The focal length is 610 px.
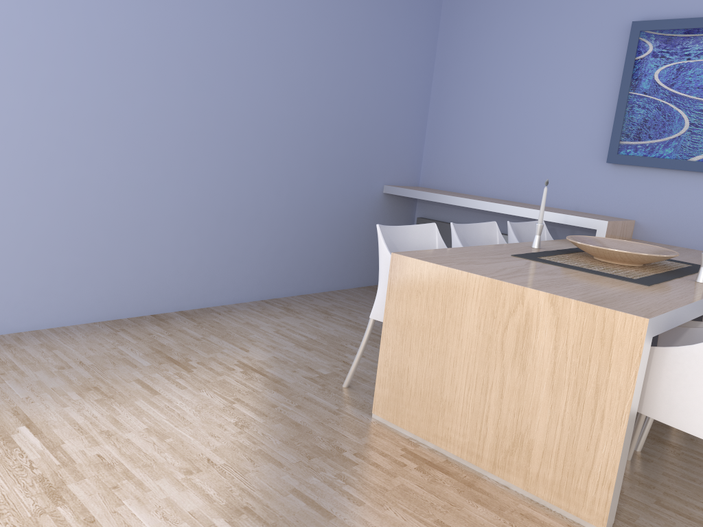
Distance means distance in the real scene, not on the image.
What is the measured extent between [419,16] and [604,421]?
3.81 meters

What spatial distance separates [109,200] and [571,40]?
10.6 feet

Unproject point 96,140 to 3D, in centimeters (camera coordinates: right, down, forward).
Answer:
(-135, -65, 322)

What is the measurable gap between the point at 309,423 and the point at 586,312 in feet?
3.88

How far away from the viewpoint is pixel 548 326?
201 centimetres

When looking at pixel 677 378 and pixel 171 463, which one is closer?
pixel 677 378

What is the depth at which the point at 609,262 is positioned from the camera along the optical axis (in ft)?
9.21

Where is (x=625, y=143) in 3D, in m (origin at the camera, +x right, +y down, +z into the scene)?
(1.79, -0.79, 3.98)

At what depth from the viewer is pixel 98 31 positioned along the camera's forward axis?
3.11 metres

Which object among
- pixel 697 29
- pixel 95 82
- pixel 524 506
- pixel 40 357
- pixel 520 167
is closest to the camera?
pixel 524 506

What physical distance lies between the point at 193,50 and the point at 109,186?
922 mm

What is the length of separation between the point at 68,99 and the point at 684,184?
361cm

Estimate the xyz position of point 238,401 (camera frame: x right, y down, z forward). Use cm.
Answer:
(-48, 59, 261)

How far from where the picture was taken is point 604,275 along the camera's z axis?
245cm

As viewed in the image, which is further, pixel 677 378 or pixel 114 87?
pixel 114 87

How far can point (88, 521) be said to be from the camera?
68.1 inches

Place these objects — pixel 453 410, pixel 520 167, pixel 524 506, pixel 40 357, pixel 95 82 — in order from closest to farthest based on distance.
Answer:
pixel 524 506 → pixel 453 410 → pixel 40 357 → pixel 95 82 → pixel 520 167

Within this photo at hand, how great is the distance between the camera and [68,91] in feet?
10.1

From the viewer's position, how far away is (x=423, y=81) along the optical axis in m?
5.01

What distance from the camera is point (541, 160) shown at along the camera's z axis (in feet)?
14.7

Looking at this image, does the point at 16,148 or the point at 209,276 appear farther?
the point at 209,276

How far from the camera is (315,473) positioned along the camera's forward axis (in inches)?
82.9

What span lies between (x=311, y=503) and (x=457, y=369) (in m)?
0.72
